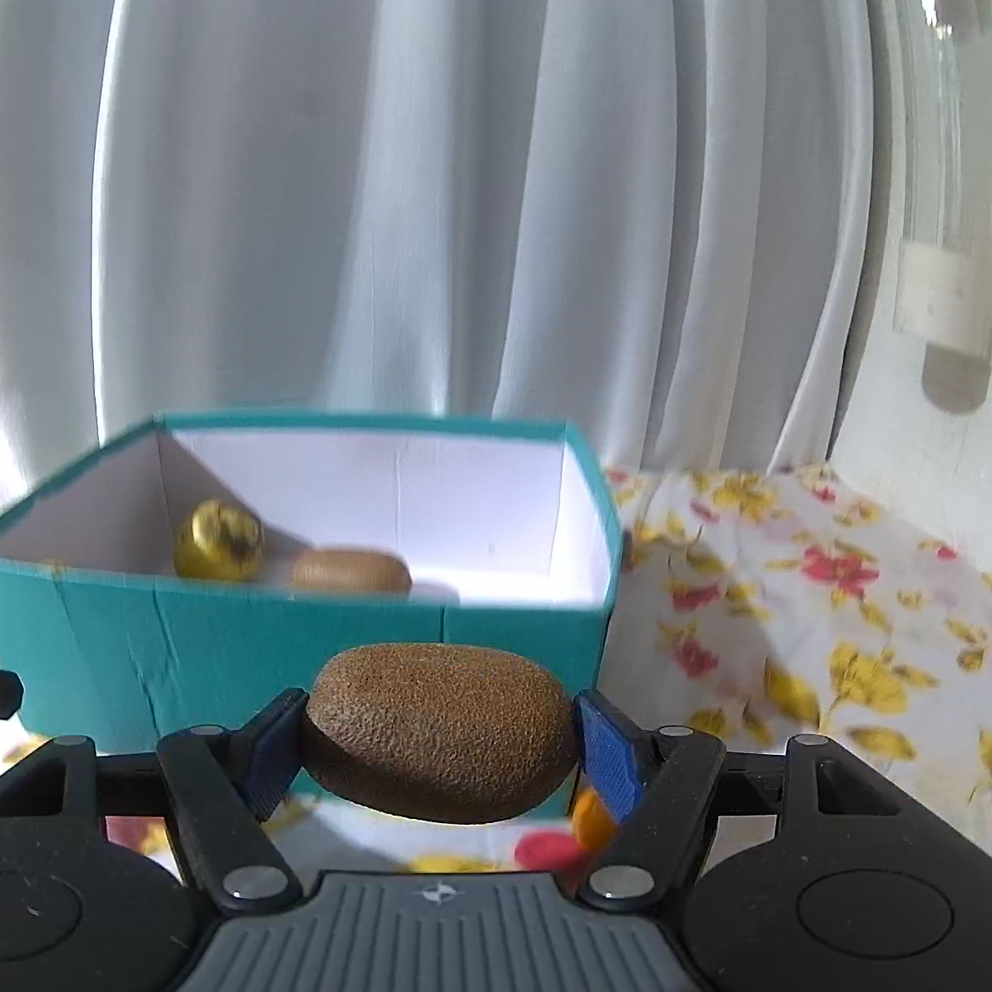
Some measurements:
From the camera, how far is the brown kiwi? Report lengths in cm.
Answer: Approx. 11.0 centimeters
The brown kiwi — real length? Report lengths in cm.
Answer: Approx. 5.5 centimeters
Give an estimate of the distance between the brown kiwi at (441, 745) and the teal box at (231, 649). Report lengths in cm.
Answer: Approx. 12.2 centimeters
